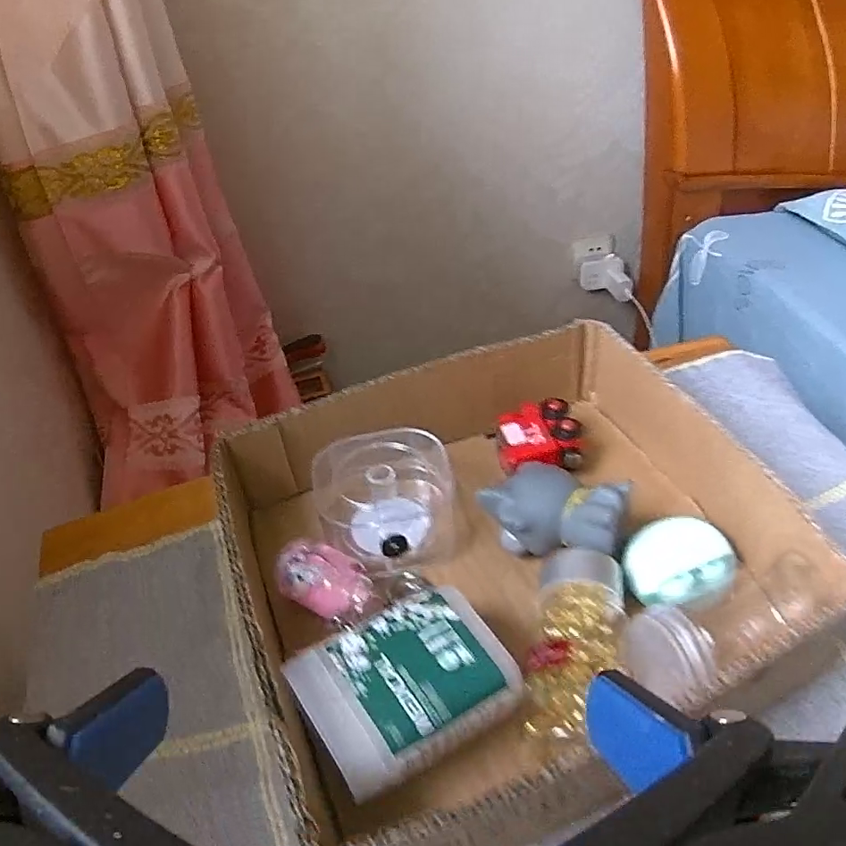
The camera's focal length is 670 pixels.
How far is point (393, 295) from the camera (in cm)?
108.8
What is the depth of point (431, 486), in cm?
34.0
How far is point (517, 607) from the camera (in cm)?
32.4
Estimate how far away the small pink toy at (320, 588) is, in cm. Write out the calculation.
Actual size ≈ 3.3 cm
Opposite edges: (308, 610), (342, 552)
Size in the image = √((342 - 308)² + (610 - 552)²) = 67 px
Distance = focal length × actual size / size in the image = 670 × 3.3 / 67 = 33.0 cm
